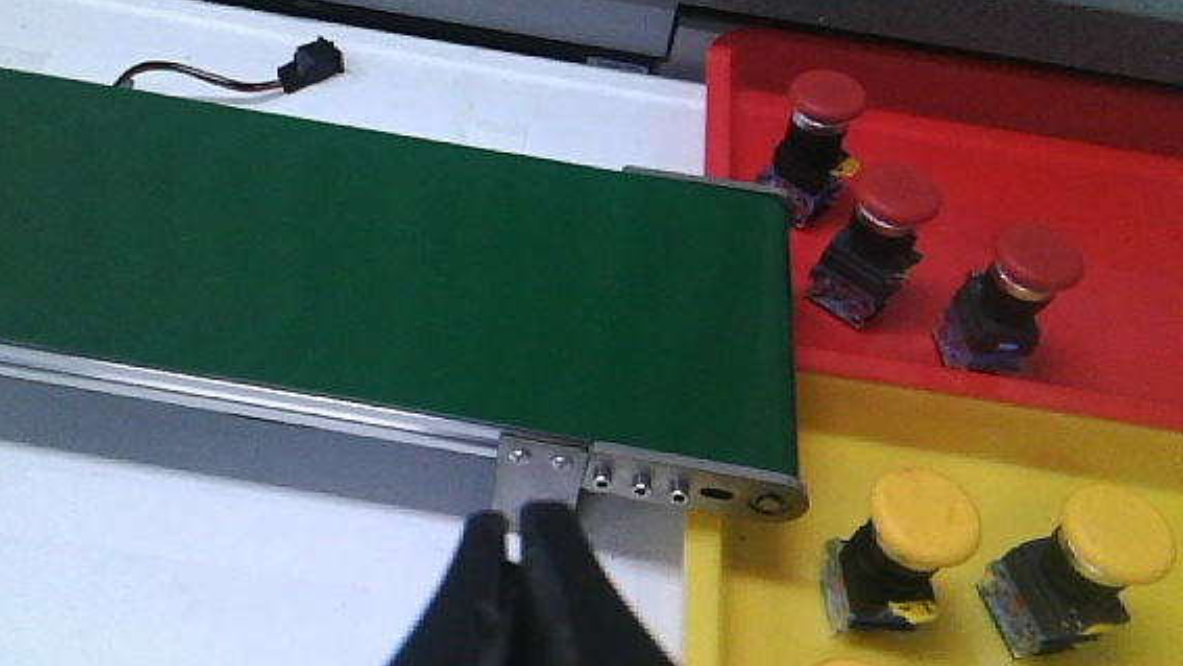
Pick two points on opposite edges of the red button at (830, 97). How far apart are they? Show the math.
Physical size ≈ 3.5 cm
Endpoints: (791, 97), (864, 97)
Size in pixels = 864 − 791 = 73 px
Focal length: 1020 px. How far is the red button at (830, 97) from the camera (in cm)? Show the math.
Distance = focal length × physical size / size in pixels = 1020 × 3.5 / 73 = 48.9 cm
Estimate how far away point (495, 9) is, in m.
0.63
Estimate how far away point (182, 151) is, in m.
0.46
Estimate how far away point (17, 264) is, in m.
0.41
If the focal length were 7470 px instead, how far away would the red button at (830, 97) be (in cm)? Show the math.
Distance = focal length × physical size / size in pixels = 7470 × 3.5 / 73 = 358.2 cm
